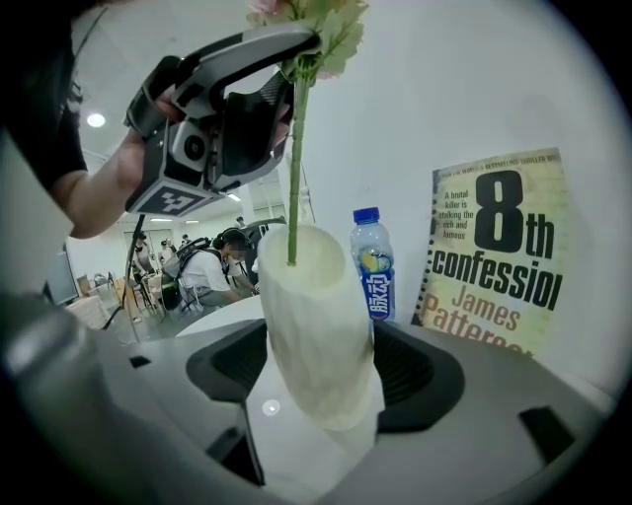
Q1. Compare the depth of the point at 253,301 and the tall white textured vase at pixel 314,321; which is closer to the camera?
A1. The tall white textured vase at pixel 314,321

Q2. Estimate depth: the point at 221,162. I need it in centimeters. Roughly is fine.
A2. 10 centimeters

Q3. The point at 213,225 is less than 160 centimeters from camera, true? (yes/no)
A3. No

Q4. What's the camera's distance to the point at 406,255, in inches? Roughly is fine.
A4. 12 inches

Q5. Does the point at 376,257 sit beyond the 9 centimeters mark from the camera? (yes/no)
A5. Yes

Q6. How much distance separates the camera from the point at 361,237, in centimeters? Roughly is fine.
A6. 22 centimeters

